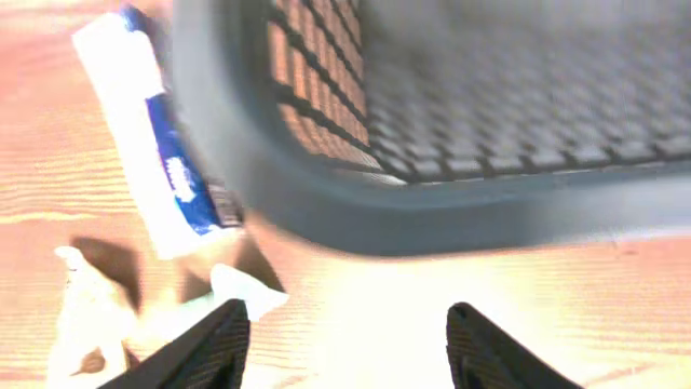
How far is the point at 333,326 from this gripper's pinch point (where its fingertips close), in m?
0.297

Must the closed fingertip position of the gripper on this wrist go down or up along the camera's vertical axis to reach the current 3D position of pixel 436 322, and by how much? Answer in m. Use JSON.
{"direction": "down", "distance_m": 0.096}

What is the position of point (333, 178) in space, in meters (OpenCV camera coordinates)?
(-0.004, -0.005, 0.103)

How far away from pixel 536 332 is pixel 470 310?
31.6 centimetres

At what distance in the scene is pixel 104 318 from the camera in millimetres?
367

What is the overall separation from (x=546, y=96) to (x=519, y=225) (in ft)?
0.937

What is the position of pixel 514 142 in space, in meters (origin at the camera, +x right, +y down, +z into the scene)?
(0.155, -0.049, 0.326)

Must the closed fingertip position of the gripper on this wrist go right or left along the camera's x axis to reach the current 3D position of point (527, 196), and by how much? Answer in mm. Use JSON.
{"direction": "right", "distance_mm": 49}

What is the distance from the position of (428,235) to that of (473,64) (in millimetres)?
293

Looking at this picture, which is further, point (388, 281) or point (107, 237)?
point (107, 237)

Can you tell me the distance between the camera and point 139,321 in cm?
40.6

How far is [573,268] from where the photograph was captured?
339mm

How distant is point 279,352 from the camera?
37.9cm

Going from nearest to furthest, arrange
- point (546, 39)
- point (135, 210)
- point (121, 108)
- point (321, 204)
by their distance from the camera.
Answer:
point (321, 204) < point (546, 39) < point (121, 108) < point (135, 210)

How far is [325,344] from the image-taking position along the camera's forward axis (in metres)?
0.372

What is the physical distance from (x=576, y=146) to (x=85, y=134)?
0.549 metres

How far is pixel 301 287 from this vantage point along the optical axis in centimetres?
37.9

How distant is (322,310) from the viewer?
375 millimetres

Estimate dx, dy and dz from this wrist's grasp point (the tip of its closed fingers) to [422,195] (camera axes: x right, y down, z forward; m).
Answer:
(0.022, -0.034, 0.004)

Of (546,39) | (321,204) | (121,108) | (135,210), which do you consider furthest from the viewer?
(135,210)

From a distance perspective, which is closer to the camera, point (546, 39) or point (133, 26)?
point (546, 39)

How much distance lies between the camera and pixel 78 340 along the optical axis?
0.368 metres

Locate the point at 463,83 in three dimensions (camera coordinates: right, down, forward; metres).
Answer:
(0.111, -0.107, 0.337)

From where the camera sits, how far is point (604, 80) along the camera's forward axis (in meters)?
0.316

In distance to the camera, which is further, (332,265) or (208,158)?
(332,265)

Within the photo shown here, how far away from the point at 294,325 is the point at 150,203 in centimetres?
19.5
